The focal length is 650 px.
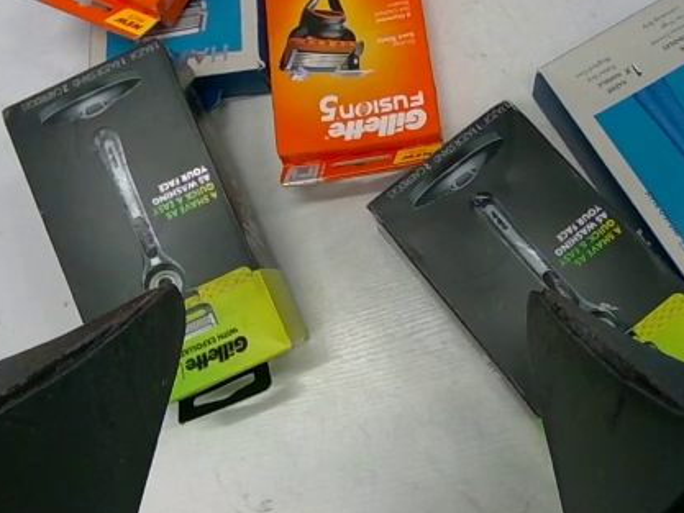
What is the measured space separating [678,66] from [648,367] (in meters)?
0.31

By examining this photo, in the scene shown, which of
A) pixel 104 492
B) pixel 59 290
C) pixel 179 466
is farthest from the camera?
pixel 59 290

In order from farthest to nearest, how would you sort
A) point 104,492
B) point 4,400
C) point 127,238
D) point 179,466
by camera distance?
point 179,466 > point 127,238 > point 104,492 > point 4,400

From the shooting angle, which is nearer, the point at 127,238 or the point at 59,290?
the point at 127,238

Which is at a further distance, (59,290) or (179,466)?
(59,290)

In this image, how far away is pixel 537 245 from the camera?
31.9 centimetres

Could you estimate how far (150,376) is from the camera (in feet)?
0.43

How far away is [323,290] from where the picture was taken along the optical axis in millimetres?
389

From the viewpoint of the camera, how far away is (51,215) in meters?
0.35

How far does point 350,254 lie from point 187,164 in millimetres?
110

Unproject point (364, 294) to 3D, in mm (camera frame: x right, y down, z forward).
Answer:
(14, 22, 384)

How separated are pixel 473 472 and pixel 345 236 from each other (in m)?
0.15

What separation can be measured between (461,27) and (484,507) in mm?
291

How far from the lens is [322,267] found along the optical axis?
0.39 metres

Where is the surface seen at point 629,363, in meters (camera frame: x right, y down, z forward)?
(0.044, 0.016, 0.096)

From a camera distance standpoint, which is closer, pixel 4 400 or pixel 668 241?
pixel 4 400

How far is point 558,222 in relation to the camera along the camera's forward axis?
0.32 metres

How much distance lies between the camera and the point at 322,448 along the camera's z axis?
0.37 meters

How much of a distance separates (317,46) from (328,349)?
7.33 inches

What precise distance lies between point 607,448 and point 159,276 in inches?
10.91

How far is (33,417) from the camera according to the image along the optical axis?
0.09m

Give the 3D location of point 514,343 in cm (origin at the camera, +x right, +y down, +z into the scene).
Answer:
(8.4, 4.2, 31.1)

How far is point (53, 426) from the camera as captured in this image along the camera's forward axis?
9.4 centimetres
